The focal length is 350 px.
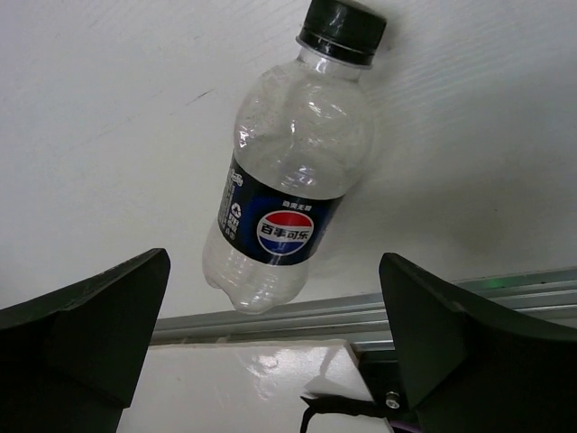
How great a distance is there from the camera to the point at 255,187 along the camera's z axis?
153 mm

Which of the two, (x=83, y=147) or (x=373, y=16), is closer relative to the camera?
(x=373, y=16)

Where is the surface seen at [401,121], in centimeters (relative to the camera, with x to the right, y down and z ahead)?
(5.5, -4.9, 17.1)

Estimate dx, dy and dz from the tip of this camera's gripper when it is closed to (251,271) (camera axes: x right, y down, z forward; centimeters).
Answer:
(-1.2, 0.8, 2.7)

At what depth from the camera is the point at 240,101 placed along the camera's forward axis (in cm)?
19.6

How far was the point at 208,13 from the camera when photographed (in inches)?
6.94

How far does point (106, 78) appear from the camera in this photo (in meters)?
0.220

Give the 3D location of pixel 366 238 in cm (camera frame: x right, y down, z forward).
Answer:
(4.7, 1.0, 21.3)

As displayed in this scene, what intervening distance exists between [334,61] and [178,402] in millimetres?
421

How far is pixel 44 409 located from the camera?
3.02 inches

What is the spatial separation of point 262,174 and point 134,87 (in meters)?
0.124

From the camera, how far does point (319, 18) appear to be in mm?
124

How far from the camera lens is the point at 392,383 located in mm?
261

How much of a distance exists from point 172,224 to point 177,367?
0.620 ft

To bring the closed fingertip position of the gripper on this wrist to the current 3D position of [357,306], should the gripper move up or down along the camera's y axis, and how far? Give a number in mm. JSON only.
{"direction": "down", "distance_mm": 43}

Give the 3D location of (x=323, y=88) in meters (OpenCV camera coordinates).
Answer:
(0.014, -0.052, 0.138)

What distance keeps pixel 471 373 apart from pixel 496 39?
0.435ft

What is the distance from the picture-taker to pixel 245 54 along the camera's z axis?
0.181m

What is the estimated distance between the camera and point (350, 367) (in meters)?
0.269

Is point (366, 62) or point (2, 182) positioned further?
point (2, 182)

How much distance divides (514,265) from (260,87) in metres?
0.161

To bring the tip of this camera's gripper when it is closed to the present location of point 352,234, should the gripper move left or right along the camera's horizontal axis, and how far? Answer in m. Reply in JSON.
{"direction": "right", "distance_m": 0.045}

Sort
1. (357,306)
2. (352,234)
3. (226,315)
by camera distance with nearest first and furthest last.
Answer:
(352,234), (357,306), (226,315)

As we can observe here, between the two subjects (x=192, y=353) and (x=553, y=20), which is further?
(x=192, y=353)

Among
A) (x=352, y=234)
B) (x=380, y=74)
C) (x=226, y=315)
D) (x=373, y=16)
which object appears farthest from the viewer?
(x=226, y=315)

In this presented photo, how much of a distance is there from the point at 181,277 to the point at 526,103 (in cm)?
26.3

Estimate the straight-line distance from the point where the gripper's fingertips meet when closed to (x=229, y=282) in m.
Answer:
0.044
